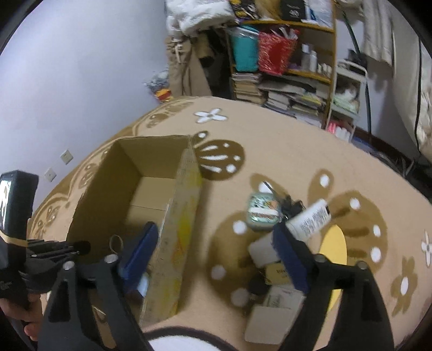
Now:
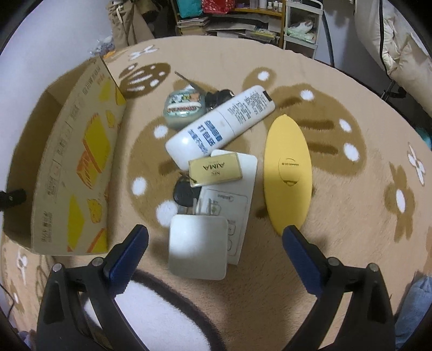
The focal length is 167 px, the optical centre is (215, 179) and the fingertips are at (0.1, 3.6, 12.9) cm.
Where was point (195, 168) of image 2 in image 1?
[270, 270]
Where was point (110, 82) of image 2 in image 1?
[195, 167]
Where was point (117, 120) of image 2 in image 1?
[196, 202]
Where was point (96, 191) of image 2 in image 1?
[179, 272]
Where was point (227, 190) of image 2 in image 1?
[290, 287]
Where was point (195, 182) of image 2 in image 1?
[269, 281]
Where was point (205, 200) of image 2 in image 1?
[273, 294]
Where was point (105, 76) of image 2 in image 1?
[194, 162]
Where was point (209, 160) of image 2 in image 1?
[281, 266]
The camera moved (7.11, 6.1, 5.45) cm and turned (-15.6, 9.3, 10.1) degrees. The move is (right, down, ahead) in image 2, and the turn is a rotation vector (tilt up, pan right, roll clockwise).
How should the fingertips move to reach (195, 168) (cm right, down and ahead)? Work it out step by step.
In image 1: (270, 270)
Lens distortion: too large to triangulate
Estimated depth ≈ 15.8 cm
Right of the camera = (x − centre x) × depth / focal length = (195 − 215) × 15.8 / 167 = -1.9 cm
Down from the camera = (y − centre y) × depth / focal length = (168 − 179) × 15.8 / 167 = -1.0 cm
Offset = (right, down, depth) − fingertips = (-1.9, -1.0, 15.8) − (0.1, 3.6, 12.9) = (-2.0, -4.6, 2.9) cm
Is that point where the fingertips would close? no
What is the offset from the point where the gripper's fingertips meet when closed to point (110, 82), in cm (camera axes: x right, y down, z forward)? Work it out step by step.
In image 1: (195, 167)
Lens distortion: too large to triangulate
Estimated depth ≈ 17.0 cm
Right of the camera ≈ -14.8 cm
Down from the camera ≈ -13.7 cm
Offset = (right, down, depth) − fingertips = (-14.8, -13.7, 17.0) − (0.1, 3.6, 12.9) = (-14.9, -17.3, 4.1) cm
Is that point where the fingertips would close? no
